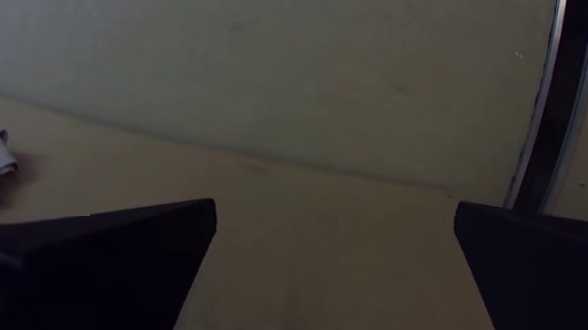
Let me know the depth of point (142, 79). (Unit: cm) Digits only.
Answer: 56
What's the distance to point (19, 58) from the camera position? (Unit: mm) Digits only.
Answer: 572
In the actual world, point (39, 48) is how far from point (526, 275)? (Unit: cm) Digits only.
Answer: 75
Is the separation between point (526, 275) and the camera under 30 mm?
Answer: no
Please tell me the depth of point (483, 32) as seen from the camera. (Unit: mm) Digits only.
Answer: 501
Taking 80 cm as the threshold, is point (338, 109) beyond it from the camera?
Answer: no
